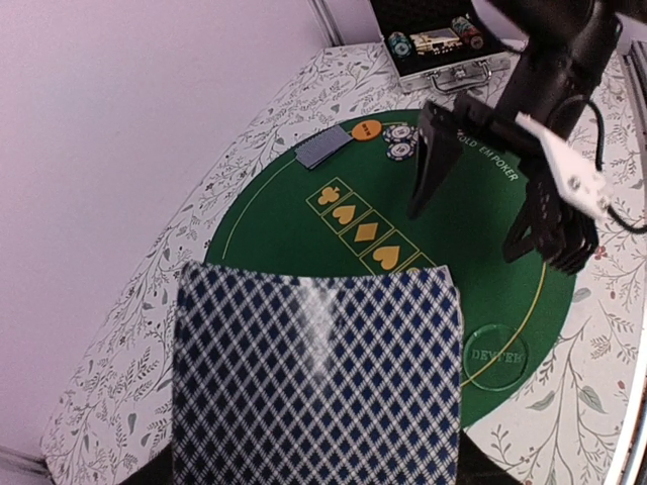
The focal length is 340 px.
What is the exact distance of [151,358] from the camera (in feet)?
1.391

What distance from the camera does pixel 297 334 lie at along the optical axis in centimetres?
6.5

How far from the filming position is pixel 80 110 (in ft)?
1.368

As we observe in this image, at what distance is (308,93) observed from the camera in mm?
676

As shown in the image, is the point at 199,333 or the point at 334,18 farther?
the point at 334,18

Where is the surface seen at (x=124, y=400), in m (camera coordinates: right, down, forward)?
(-0.278, 0.231, 0.397)

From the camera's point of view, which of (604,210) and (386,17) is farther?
(386,17)

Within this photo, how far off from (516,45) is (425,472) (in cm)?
72.1

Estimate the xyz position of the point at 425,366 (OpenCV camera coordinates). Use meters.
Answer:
(0.021, 0.026, 0.063)

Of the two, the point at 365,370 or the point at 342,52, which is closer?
the point at 365,370

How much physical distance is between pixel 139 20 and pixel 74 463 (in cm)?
72.4

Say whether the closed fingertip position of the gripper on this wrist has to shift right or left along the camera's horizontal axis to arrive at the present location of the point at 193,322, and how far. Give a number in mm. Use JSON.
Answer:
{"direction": "left", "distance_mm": 24}

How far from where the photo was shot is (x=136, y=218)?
544mm

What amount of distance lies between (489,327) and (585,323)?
0.096 metres

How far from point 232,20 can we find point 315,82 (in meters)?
0.226

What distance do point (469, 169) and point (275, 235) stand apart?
0.268 m

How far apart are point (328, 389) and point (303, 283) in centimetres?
2.2

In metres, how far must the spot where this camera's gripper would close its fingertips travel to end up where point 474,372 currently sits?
0.226

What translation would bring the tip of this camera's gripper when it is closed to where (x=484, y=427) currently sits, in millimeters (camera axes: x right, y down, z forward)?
(137, 107, 142)

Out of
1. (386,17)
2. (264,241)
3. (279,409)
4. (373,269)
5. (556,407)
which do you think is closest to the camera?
(279,409)

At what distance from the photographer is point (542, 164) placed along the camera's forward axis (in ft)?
0.587

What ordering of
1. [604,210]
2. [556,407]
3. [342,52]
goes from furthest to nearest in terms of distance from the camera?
[342,52]
[556,407]
[604,210]

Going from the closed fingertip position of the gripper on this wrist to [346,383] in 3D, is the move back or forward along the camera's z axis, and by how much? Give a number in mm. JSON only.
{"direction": "back", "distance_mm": 31}

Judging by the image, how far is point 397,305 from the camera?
0.068 metres

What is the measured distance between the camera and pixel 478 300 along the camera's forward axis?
0.302m

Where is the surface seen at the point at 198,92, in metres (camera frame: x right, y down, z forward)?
(-0.230, -0.274, 0.583)

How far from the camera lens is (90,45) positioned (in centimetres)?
39.6
